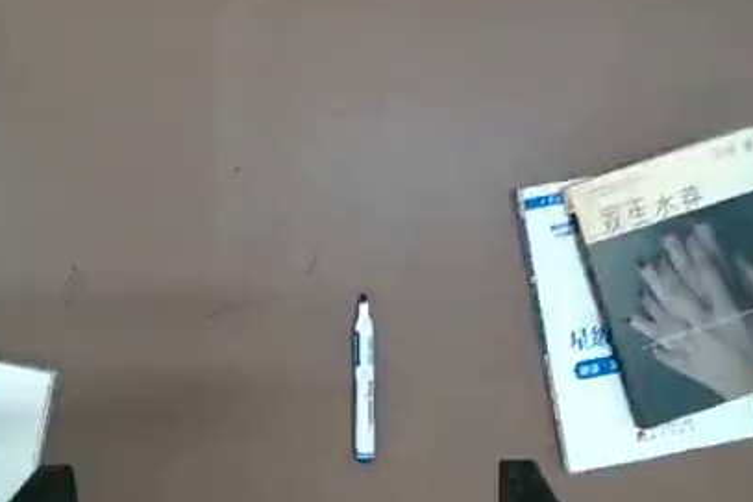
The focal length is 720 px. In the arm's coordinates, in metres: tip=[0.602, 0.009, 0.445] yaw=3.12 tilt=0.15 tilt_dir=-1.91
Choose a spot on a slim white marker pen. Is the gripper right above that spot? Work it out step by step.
Slim white marker pen: pixel (361, 332)
Where the gripper would land: (300, 294)
Offset right in the image ≈ 0.050 m
Offset up in the image ≈ -0.031 m
Image right, in the arm's axes = (cos(yaw), sin(yaw)) = (cos(3.12), sin(3.12)) = (-1.000, 0.022)
Image up, in the arm's axes = (-sin(yaw), cos(yaw)) = (-0.022, -1.000)
Move = offset right × image right + offset up × image up = 0.050 × (-1.000, 0.022) + (-0.031) × (-0.022, -1.000) = (-0.049, 0.032) m
New position = tip + move = (0.602, 0.009) + (-0.049, 0.032) = (0.553, 0.041) m
Distance to move = √((-0.049)² + 0.032²) = 0.059 m
Lined up (within 0.02 m)? 0.059 ≥ 0.02, so no
